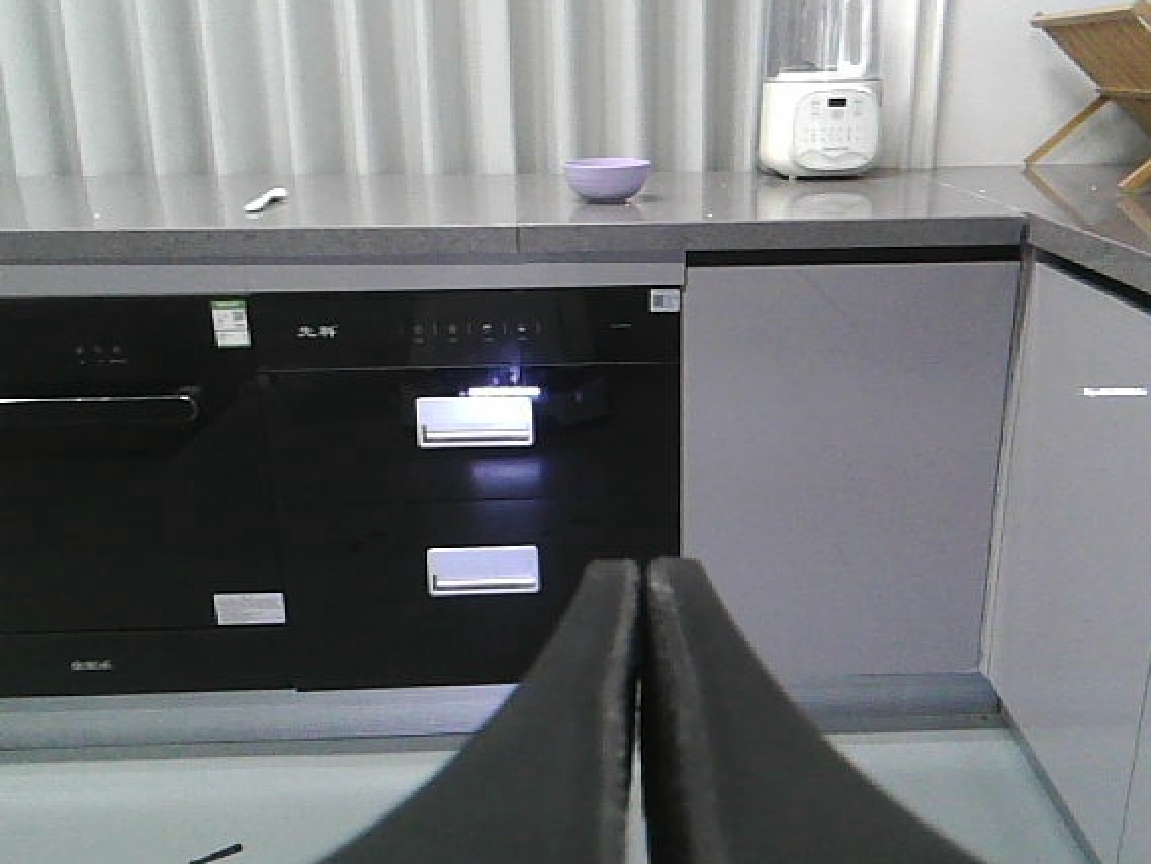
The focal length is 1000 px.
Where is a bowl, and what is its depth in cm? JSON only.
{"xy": [603, 181], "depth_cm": 146.1}
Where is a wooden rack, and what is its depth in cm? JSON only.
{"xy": [1143, 69], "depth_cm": 158.7}
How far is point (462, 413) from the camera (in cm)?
141.2
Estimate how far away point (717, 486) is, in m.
1.460
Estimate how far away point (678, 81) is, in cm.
190.5
